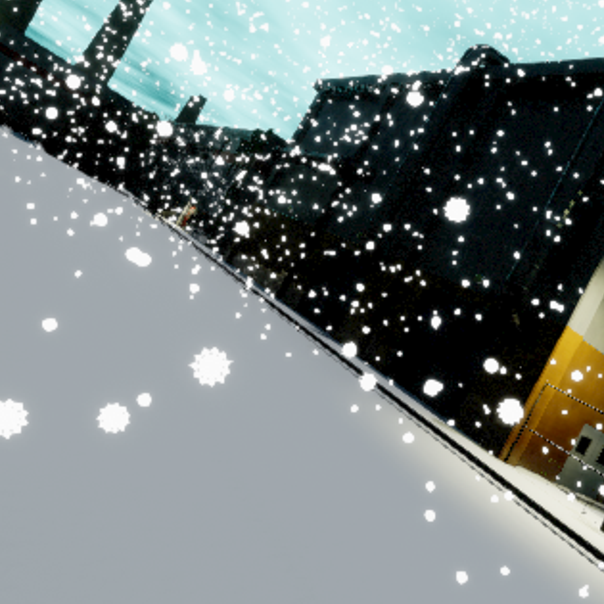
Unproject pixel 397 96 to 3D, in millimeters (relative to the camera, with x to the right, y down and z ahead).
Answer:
(6101, -12948, 36927)

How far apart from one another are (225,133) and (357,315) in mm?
36249

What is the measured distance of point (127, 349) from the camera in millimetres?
10820

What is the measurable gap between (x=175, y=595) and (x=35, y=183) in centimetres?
2848

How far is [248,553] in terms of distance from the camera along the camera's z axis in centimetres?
620

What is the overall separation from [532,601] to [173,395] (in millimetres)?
6142

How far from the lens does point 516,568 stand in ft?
34.2

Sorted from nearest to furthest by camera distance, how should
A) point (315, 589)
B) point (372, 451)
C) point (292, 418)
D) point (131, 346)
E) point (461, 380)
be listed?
point (315, 589), point (131, 346), point (292, 418), point (372, 451), point (461, 380)

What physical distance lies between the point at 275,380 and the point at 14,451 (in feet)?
30.5

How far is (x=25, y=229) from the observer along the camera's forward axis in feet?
55.1

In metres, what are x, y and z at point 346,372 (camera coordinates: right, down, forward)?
(1.77, 2.54, 23.25)

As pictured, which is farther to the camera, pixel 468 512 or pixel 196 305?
pixel 196 305

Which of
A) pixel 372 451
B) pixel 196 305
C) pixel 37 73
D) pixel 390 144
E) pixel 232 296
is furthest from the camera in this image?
pixel 37 73

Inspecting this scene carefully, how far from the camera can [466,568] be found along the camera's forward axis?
29.9ft

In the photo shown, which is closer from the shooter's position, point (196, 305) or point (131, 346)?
point (131, 346)

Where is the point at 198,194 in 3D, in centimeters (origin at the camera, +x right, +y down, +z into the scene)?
(-965, -1060, 5955)

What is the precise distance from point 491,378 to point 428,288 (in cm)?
613

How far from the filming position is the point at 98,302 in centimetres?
1315

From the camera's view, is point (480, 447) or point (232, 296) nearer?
point (480, 447)

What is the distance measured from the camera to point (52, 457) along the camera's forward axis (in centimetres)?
609

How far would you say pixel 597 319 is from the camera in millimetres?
21192

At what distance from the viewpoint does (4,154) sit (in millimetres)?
36405

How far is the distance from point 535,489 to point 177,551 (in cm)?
1529
